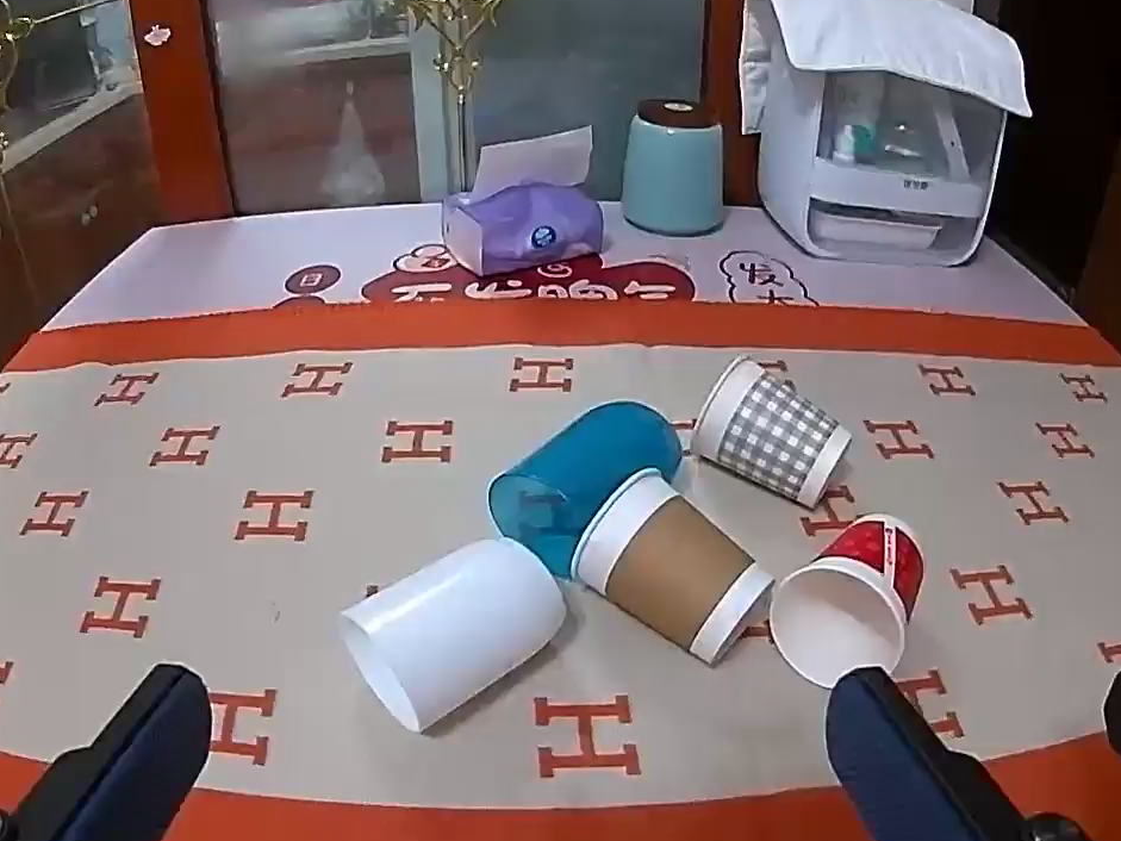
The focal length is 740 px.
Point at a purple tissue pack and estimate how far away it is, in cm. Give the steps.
Location: (516, 225)
Edge pixels: (443, 241), (600, 210)
Size in pixels = sqrt((600 - 443)^2 + (241 - 210)^2) = 160 px
Physical size ≈ 15.7 cm
Distance from the camera = focal length * physical size / size in pixels = 740 * 15.7 / 160 = 72.6 cm
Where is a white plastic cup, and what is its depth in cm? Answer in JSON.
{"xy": [477, 612], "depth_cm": 32.1}
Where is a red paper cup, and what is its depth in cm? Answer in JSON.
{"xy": [841, 612], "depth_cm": 32.5}
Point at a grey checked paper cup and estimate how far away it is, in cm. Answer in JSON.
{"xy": [754, 429], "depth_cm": 41.9}
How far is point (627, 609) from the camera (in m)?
0.36
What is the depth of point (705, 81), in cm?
77.6
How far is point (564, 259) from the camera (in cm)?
70.3
